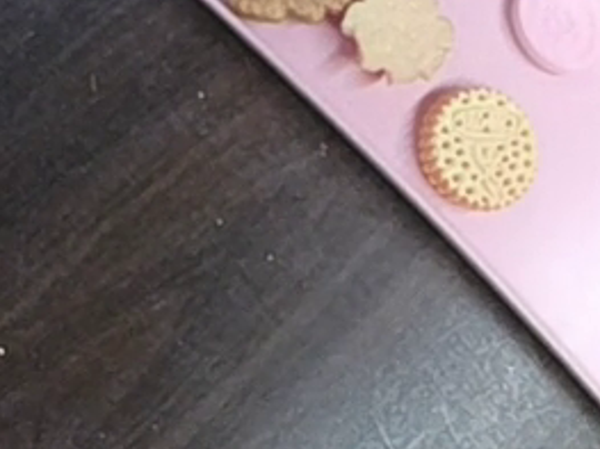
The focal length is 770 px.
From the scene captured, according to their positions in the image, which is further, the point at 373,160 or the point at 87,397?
the point at 373,160

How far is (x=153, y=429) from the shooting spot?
10.39 inches

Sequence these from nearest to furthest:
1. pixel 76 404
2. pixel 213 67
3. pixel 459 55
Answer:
pixel 76 404 → pixel 213 67 → pixel 459 55

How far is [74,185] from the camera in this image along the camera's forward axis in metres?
0.265

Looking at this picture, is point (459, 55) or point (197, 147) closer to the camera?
point (197, 147)

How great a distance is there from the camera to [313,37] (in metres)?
0.286

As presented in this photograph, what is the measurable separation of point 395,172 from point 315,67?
0.162 ft

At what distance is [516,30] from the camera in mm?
306

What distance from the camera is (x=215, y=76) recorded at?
0.281 meters

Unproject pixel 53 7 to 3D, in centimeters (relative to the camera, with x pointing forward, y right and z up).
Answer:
(26.9, -9.1, 8.1)

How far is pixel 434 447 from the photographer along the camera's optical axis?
28.8cm

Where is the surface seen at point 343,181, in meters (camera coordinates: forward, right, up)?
(0.289, 0.016, 0.016)

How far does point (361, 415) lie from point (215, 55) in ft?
0.476

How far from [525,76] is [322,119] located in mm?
90

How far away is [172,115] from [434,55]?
0.101 meters

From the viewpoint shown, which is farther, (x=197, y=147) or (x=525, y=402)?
(x=525, y=402)

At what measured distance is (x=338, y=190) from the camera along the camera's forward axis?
288 mm

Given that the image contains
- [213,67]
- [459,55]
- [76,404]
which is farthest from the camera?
[459,55]

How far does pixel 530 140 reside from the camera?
0.294 metres

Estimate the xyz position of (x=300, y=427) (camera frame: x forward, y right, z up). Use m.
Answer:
(0.276, 0.001, -0.074)

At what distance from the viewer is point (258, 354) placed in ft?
0.903

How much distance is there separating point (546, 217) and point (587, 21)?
0.089 meters

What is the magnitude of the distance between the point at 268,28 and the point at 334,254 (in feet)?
0.288
